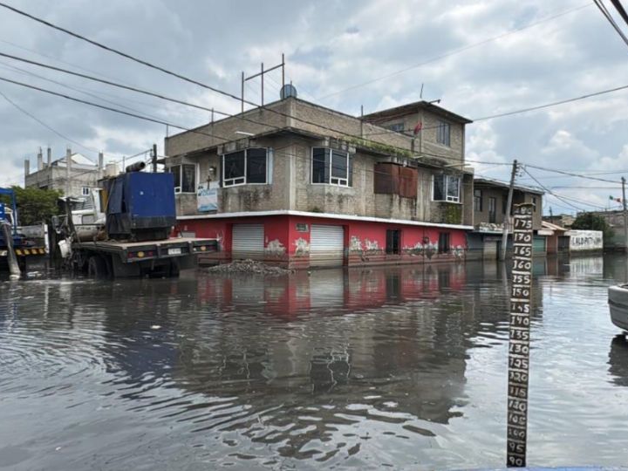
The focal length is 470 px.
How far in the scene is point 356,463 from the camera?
3.08m

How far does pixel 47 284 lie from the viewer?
15017mm

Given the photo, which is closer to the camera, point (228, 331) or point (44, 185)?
point (228, 331)

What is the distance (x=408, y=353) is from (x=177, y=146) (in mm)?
26001

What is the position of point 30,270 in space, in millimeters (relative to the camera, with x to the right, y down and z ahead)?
(-11985, 1498, 20966)

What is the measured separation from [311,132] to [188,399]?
19.0 m

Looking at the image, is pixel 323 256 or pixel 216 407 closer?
pixel 216 407

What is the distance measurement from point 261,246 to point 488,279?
10.6 m

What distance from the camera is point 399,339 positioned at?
6.74 meters

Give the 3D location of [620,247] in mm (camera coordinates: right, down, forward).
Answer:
(36252, 1382, 53206)

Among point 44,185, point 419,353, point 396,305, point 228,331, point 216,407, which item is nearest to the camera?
point 216,407

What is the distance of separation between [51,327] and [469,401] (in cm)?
687

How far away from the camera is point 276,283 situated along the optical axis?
617 inches

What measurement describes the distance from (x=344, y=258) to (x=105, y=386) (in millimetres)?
19688

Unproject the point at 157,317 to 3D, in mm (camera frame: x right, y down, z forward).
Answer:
(-2871, 1503, 8922)

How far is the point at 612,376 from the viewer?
4.80 metres

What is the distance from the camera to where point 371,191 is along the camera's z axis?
82.7 ft

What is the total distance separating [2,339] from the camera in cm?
712

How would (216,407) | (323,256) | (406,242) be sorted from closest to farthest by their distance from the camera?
(216,407) → (323,256) → (406,242)

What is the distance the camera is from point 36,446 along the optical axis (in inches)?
137

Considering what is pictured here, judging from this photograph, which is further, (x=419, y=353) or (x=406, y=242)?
(x=406, y=242)

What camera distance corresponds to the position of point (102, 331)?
766 centimetres

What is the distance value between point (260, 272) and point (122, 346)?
1298cm
